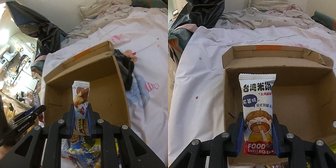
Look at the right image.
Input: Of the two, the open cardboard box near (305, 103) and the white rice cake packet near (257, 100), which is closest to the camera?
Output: The white rice cake packet
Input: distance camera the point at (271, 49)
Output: 355mm
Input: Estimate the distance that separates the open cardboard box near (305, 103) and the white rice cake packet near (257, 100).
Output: 230mm
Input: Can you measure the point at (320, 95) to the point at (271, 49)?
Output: 235mm
